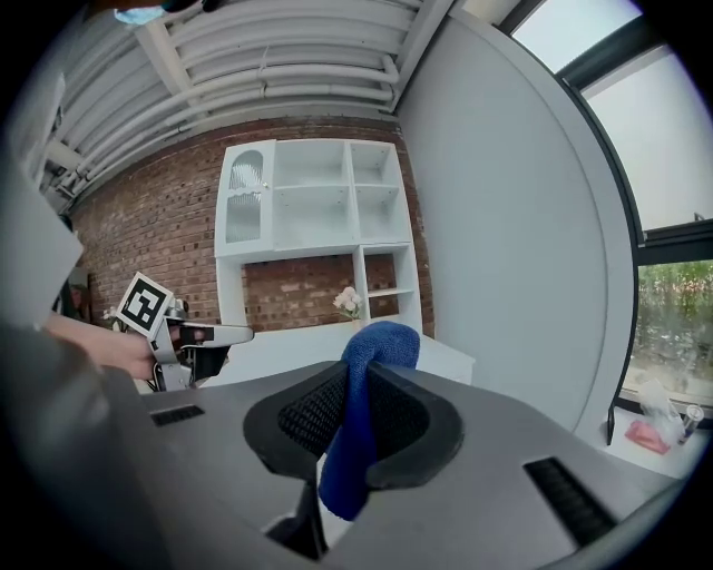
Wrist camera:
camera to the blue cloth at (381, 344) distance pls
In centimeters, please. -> 10.6 cm or so.
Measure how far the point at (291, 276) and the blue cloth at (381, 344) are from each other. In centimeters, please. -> Approximately 103.8 cm.
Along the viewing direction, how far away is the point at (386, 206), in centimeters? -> I'd estimate 106.8 cm.
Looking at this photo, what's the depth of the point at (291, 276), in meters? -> Approximately 1.044 m.
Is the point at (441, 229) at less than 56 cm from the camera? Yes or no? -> no
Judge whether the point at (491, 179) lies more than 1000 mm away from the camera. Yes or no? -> no
